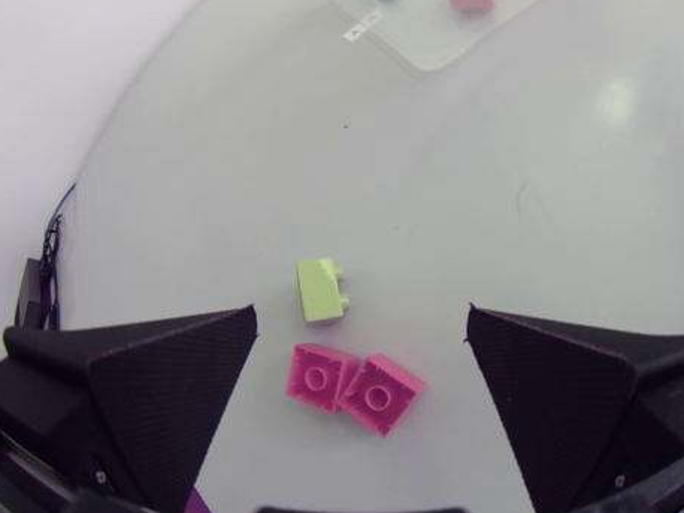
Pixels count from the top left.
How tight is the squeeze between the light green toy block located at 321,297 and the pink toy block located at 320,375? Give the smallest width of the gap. 1.5 centimeters
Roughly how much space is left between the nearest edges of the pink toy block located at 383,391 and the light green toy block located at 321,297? 2.4 centimeters
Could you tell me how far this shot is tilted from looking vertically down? 29 deg
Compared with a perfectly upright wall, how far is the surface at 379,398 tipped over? 88 deg
